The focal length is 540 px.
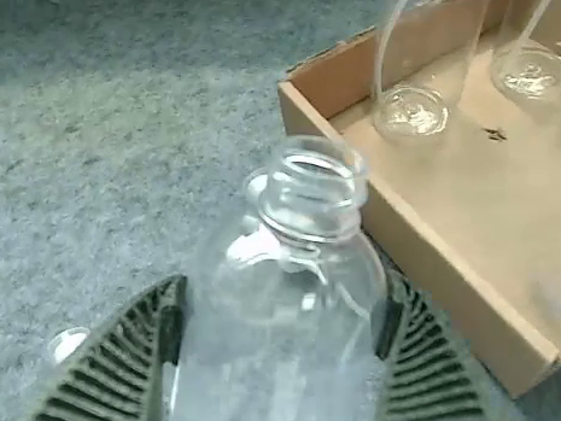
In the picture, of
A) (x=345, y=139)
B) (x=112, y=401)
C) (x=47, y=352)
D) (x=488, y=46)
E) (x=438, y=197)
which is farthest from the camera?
(x=488, y=46)

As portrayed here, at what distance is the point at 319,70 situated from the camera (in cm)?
24.9

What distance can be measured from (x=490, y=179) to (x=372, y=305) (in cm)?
15.7

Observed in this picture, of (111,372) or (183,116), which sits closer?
(111,372)

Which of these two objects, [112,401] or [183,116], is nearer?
[112,401]

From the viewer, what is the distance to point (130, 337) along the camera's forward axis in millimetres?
103

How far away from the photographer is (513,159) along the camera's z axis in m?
0.25

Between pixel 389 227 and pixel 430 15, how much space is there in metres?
0.08

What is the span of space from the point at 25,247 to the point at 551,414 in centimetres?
22.9

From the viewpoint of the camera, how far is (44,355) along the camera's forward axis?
0.740 ft

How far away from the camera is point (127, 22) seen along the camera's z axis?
33.5cm

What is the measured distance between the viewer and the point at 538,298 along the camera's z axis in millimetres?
218

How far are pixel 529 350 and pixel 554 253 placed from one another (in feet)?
0.23

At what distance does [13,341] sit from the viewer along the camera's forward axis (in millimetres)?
230

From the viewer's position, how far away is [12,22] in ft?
1.13

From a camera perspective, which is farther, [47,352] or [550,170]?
[550,170]

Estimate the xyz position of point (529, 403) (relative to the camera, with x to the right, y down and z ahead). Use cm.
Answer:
(8.9, 6.9, 20.0)

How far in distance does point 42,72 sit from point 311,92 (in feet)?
0.56

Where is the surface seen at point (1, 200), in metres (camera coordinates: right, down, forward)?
(-0.139, -0.005, 0.270)

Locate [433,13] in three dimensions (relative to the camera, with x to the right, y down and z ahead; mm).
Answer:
(58, -75, 205)

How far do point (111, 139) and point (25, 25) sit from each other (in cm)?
12.3

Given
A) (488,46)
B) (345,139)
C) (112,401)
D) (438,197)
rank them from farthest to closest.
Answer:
1. (488,46)
2. (345,139)
3. (438,197)
4. (112,401)

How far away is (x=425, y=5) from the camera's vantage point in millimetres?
203
